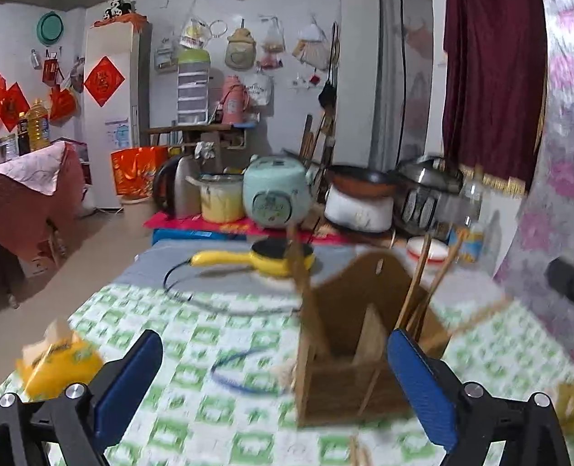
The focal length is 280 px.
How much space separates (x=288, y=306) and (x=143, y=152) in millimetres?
1663

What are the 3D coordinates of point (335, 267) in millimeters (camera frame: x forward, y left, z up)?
(688, -120, -85)

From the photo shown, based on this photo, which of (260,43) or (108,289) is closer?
(108,289)

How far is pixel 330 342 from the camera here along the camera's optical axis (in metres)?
0.281

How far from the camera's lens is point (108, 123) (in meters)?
1.861

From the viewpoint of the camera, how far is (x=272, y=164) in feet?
2.841

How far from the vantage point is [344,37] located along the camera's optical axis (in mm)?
1763

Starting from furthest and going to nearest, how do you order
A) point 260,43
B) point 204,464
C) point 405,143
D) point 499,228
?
1. point 405,143
2. point 260,43
3. point 499,228
4. point 204,464

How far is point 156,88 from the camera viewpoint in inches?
80.91

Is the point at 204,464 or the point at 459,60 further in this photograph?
the point at 459,60

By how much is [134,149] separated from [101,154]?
0.604 m

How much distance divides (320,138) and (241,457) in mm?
2270

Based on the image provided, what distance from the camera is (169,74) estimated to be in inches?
79.12

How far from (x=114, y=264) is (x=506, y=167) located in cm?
190.2

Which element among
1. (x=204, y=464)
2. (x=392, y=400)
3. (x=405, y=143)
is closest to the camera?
(x=204, y=464)

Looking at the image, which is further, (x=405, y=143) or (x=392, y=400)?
(x=405, y=143)

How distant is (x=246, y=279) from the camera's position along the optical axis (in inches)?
23.67

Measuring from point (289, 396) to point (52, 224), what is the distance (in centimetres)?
187.9

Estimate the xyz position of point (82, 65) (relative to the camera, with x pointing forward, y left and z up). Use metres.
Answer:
(1.741, 1.866, 1.626)

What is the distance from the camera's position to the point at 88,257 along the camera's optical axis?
1.503 metres

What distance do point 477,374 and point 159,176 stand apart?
1.001 metres

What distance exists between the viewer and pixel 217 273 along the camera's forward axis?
0.617 m

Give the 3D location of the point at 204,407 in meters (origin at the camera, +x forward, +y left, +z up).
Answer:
(0.273, 0.096, -0.204)
